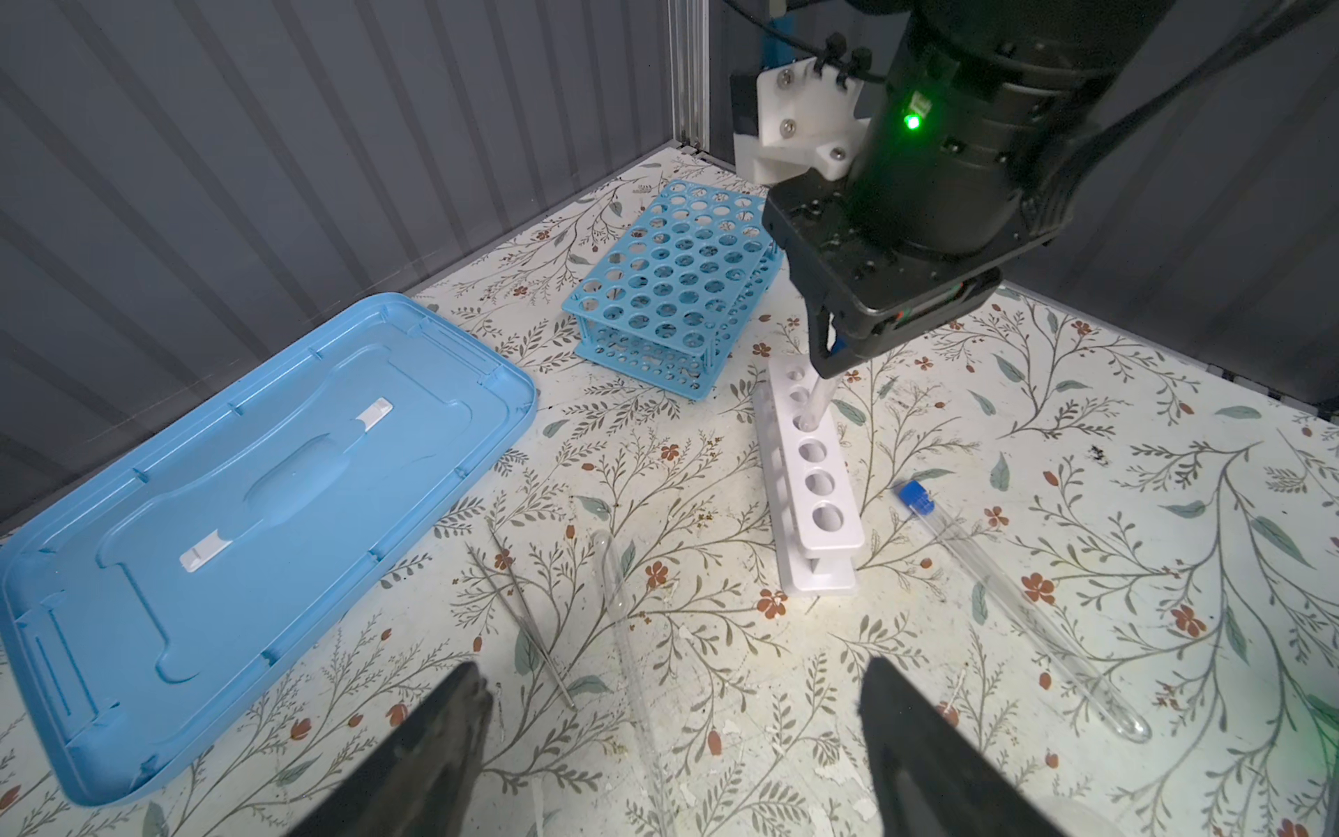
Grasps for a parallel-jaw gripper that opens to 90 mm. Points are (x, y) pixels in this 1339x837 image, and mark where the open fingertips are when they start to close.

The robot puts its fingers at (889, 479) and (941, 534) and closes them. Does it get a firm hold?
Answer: Yes

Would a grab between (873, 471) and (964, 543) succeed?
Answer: Yes

